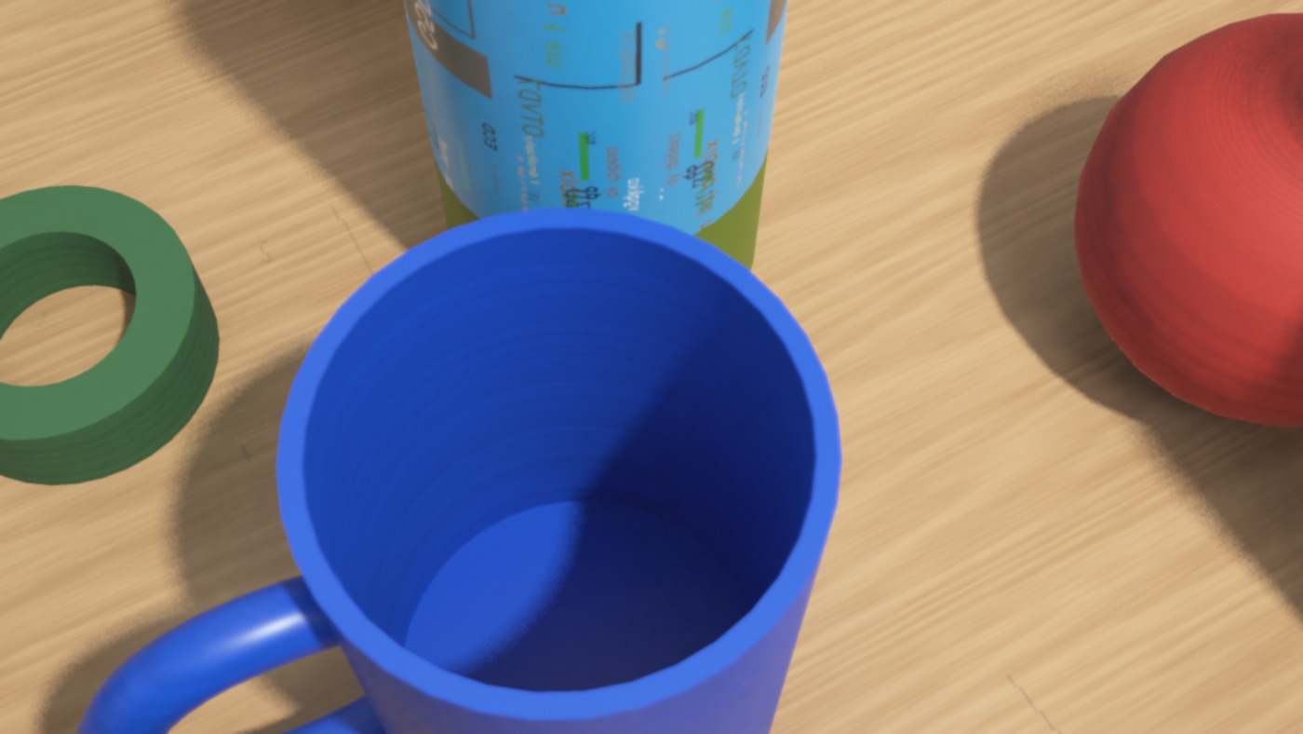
Prompt: Determine whether the surface at (154, 361) is positioned at a distance of less than 190 mm from the camera. Reply YES or NO.
Response: NO

Prompt: What distance separates the surface at (442, 661) from the camera, in millimetres?
Response: 259 mm

Prompt: Estimate how far from the lens the surface at (1248, 51) is. (Unit: millimetres)
Response: 250 mm

Prompt: need distance the surface at (442, 661) to the surface at (546, 168)
(Unit: millimetres)
Response: 86 mm

Prompt: Of the surface at (546, 168) and the surface at (788, 63), which lies nearer to the camera?
Response: the surface at (546, 168)

